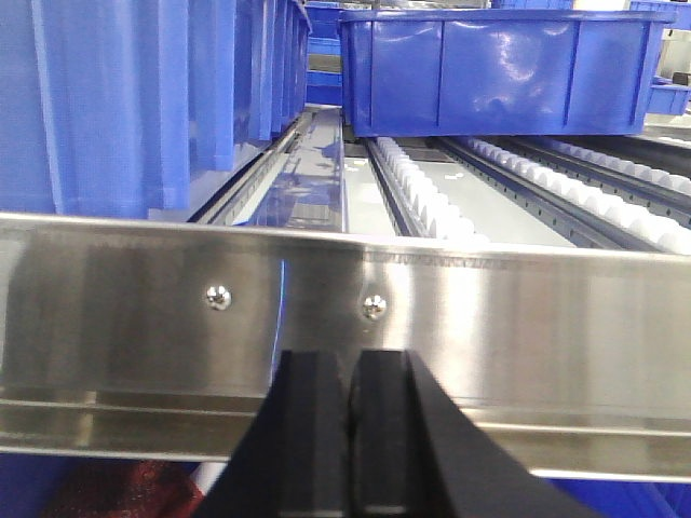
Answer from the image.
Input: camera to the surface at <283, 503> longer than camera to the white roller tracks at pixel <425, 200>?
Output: No
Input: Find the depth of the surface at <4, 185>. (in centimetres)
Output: 21 centimetres
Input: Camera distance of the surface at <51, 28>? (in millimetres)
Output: 196 millimetres
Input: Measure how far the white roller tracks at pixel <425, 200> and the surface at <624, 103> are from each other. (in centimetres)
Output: 57 centimetres
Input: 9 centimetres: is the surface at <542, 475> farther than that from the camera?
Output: Yes
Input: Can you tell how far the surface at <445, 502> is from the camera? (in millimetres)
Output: 63 millimetres
